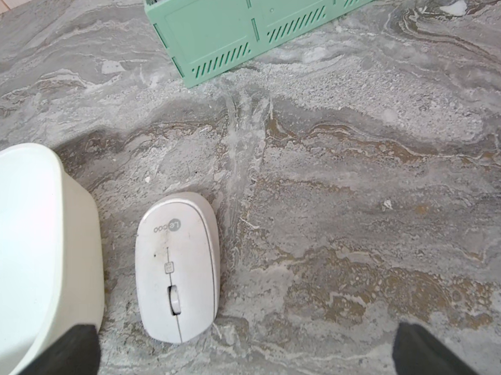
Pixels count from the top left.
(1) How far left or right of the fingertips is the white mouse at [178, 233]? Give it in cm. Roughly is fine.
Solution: Left 5 cm.
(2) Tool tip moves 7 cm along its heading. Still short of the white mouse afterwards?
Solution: Yes.
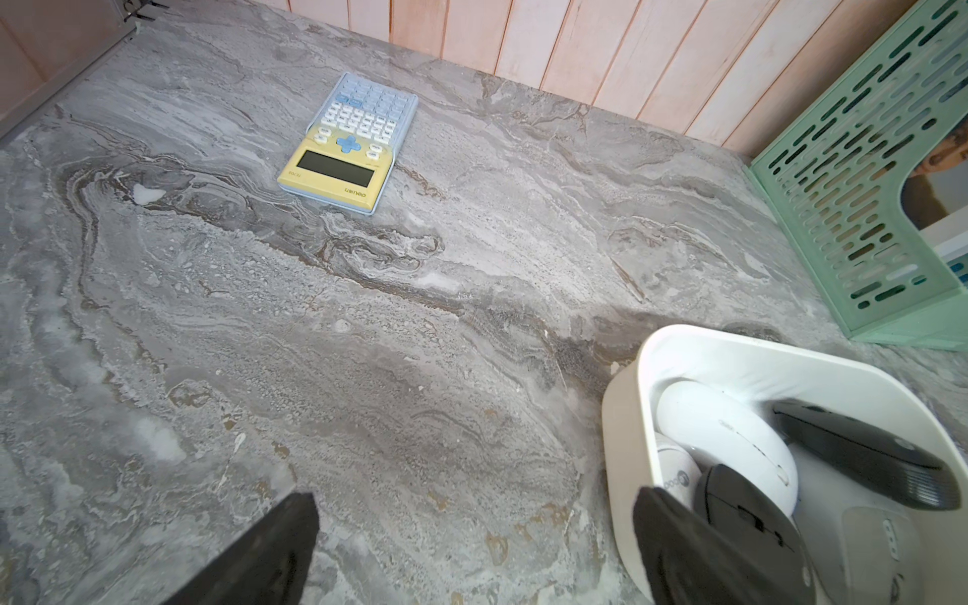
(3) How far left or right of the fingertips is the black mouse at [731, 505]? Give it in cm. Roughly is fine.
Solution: Right 14 cm.
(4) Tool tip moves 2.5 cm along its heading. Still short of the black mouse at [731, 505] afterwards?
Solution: Yes.
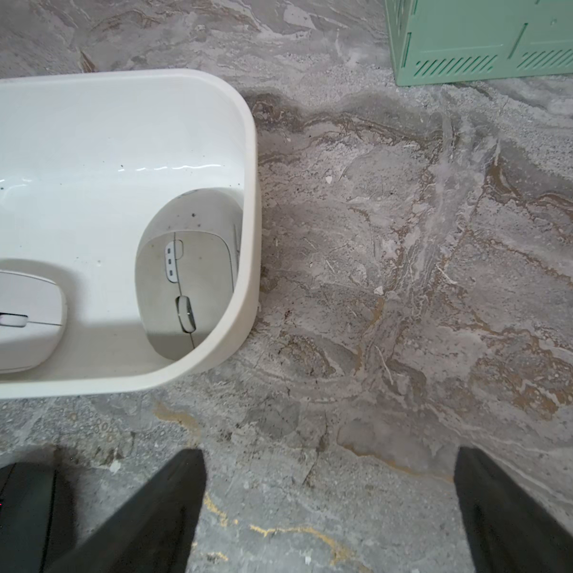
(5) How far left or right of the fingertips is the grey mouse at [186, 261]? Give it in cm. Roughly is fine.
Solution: Left 8 cm.
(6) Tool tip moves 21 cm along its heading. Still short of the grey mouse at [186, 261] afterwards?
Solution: No.
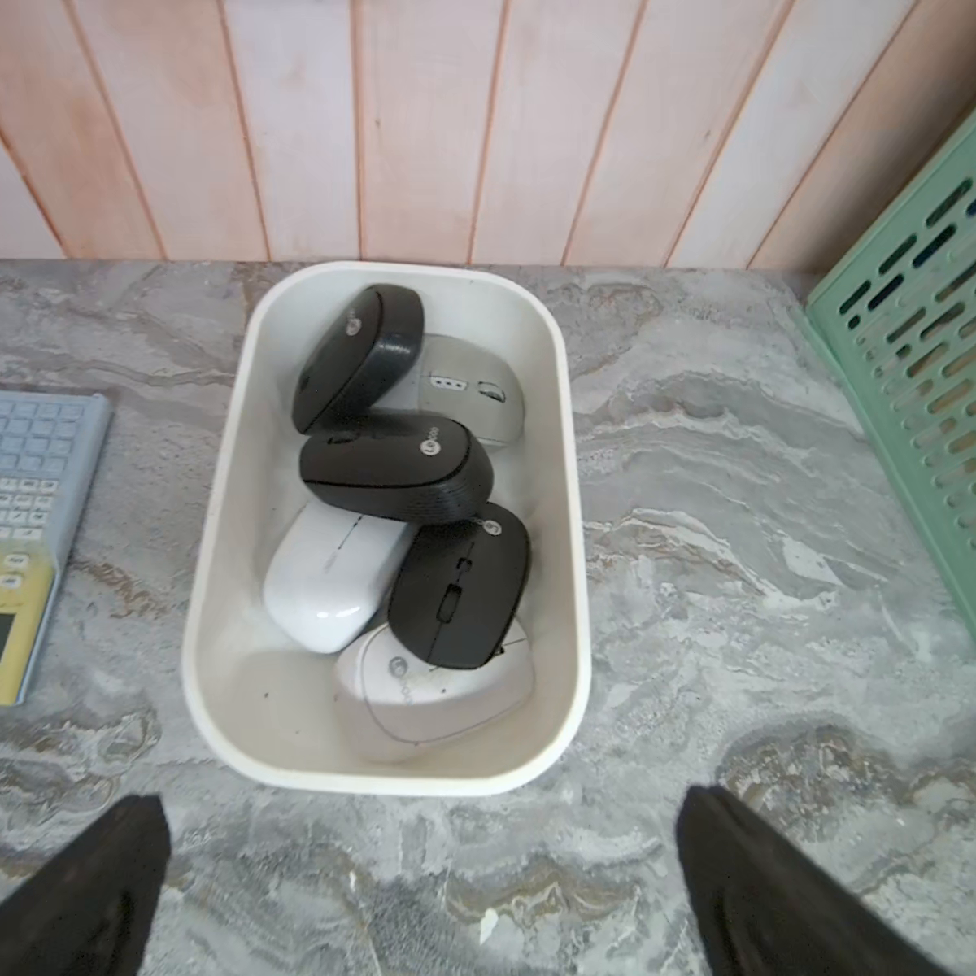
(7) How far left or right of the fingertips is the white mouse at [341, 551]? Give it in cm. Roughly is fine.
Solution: Left 4 cm.
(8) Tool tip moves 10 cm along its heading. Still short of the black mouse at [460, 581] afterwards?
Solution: Yes.
